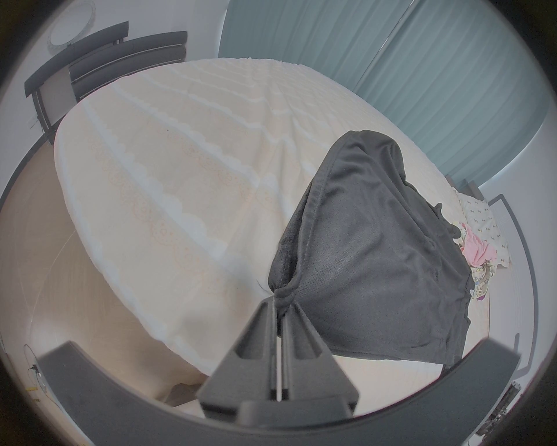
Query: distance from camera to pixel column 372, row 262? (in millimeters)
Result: ~140 millimeters
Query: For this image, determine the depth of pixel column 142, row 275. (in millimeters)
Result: ~82 millimeters
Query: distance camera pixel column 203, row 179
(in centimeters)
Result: ~13.0 centimeters
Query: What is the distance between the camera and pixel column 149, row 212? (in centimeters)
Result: ~10.1 centimeters
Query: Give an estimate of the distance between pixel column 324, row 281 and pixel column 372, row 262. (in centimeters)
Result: ~6.9 centimeters
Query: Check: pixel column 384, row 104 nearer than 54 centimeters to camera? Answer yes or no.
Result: no
